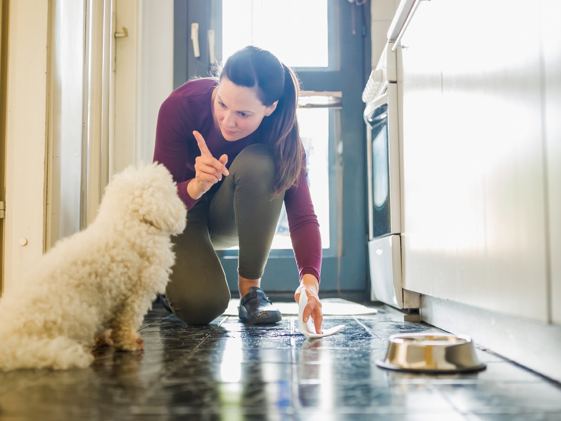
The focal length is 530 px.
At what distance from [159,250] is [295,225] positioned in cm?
69

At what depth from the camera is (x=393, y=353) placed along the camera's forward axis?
104cm

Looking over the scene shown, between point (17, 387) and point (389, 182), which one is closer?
point (17, 387)

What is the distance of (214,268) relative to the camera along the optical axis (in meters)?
1.87

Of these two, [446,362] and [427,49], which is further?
[427,49]

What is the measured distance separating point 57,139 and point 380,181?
4.34 feet

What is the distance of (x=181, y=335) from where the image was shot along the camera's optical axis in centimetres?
150

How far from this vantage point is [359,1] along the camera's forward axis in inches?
119

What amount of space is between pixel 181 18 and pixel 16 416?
104 inches

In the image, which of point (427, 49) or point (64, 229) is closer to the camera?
point (427, 49)

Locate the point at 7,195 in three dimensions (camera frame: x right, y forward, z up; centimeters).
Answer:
(-86, 166, 5)

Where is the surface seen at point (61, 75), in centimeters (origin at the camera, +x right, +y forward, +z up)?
(-74, 179, 46)

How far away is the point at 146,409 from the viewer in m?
0.74

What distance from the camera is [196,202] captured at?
1875 mm

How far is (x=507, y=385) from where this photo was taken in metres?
0.89

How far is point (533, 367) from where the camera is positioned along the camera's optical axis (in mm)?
1018

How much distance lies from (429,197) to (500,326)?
0.47 metres

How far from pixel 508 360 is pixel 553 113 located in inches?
22.1

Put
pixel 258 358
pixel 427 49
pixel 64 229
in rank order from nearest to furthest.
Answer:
pixel 258 358, pixel 427 49, pixel 64 229

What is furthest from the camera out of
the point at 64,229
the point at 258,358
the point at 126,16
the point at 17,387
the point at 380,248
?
the point at 126,16

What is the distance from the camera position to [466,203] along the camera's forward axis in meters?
1.20

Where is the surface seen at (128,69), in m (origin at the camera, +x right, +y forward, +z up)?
(-0.77, 2.69, 0.72)

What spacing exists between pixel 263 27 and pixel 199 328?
6.51 feet
